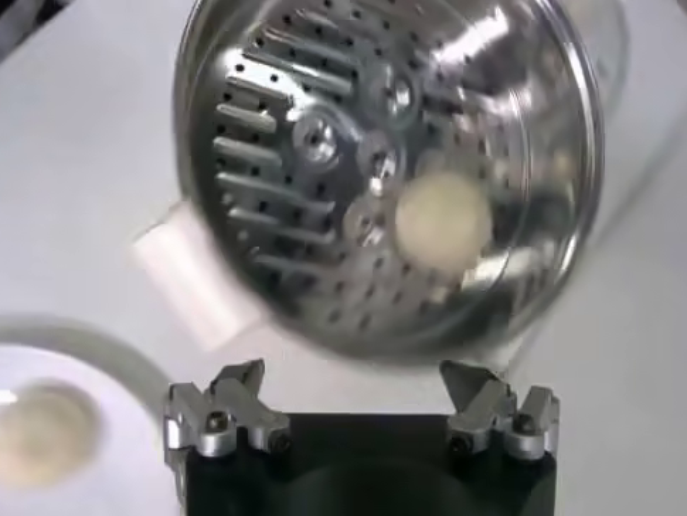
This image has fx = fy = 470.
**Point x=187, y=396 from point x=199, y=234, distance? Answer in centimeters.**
12.8 centimeters.

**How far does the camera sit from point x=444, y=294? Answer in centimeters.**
37.0 centimeters.

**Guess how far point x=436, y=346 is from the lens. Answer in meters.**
0.327 meters.

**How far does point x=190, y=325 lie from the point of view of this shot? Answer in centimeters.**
27.7 centimeters.

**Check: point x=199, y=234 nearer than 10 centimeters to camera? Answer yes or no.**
No.

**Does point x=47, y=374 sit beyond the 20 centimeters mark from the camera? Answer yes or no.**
Yes.

